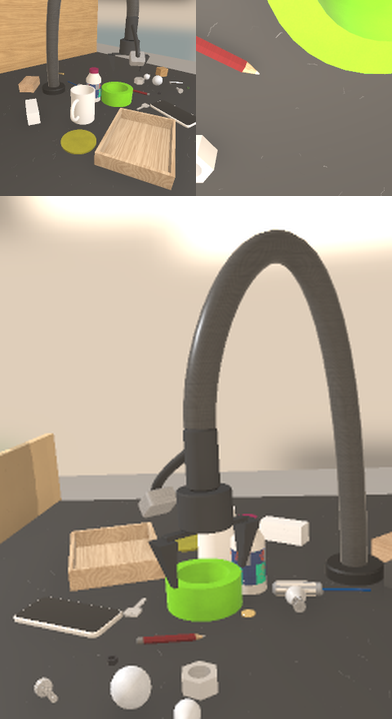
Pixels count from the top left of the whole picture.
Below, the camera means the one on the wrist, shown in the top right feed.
Operator: Which one is more in the foreground, the spot at 364,127 or the spot at 314,89?
Robot: The spot at 314,89
Operator: Which one is more in the foreground, the spot at 309,175 or the spot at 337,133?
Robot: The spot at 337,133
Operator: Which one is more in the foreground, the spot at 245,81 or the spot at 374,132?
Robot: The spot at 245,81
Operator: How far is the spot at 374,132 from the spot at 309,175, in cm? No need to be exact.
Robot: 8cm
Operator: What distance separates the spot at 357,104 from the camera, in cm? No need to be exact.
Robot: 21cm
